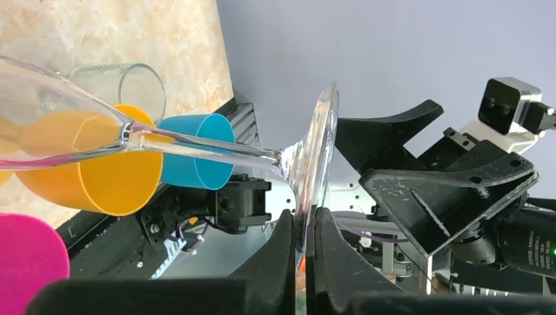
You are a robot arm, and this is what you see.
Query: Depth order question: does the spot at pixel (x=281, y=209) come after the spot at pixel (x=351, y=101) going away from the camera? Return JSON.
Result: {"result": false}
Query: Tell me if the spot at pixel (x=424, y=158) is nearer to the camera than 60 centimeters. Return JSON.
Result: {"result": true}
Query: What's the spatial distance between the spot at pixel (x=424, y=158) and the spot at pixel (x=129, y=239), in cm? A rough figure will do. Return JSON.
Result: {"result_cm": 40}
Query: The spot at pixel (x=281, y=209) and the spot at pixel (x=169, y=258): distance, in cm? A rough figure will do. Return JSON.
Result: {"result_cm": 20}
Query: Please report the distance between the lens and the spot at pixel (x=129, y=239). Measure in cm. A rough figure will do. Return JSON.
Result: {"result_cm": 52}
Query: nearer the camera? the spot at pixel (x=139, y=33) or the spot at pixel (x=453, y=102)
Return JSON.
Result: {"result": "spot at pixel (x=139, y=33)"}
